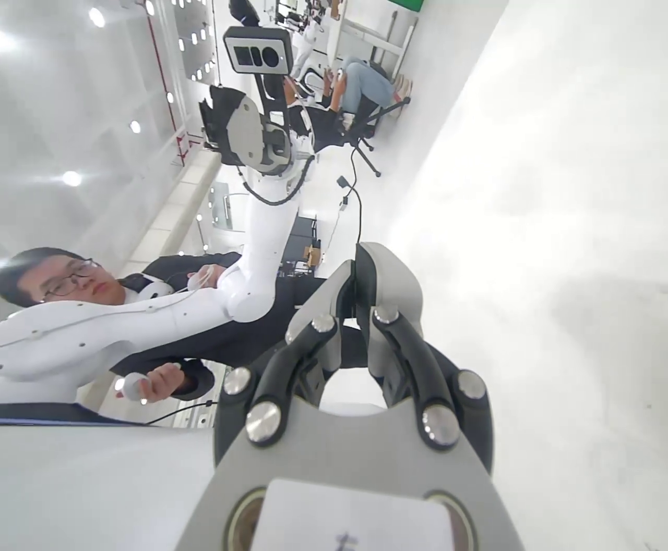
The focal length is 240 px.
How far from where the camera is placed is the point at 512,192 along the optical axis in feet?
0.85

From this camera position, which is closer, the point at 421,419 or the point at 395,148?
the point at 421,419

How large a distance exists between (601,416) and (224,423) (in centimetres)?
25.4

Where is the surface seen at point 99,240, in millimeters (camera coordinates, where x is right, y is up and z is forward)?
(-5094, 337, 4651)

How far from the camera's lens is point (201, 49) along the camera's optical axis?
214.80 inches

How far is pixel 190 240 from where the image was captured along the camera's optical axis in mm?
6075

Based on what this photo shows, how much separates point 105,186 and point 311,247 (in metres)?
4.20

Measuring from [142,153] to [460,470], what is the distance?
745.8 cm

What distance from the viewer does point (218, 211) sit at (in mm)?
6111

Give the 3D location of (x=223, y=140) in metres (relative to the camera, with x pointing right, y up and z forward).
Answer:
(-0.114, 0.103, 0.203)

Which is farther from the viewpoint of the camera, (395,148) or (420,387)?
(395,148)

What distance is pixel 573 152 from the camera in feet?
0.68

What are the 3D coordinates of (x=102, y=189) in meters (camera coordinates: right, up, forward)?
(-4.903, 1.336, 4.531)

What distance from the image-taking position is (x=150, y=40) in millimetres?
4902

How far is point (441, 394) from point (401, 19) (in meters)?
3.07

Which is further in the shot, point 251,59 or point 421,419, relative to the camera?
point 251,59

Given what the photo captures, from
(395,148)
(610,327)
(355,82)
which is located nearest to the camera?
(610,327)

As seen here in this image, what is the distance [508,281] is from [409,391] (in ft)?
0.78

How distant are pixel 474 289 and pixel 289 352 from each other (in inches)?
10.88

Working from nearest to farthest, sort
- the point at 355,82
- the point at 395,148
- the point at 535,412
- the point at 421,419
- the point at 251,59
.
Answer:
the point at 421,419 < the point at 535,412 < the point at 251,59 < the point at 355,82 < the point at 395,148

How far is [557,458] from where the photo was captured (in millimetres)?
192

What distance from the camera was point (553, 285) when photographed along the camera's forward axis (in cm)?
21.1

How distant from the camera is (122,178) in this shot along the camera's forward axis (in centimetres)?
487.6
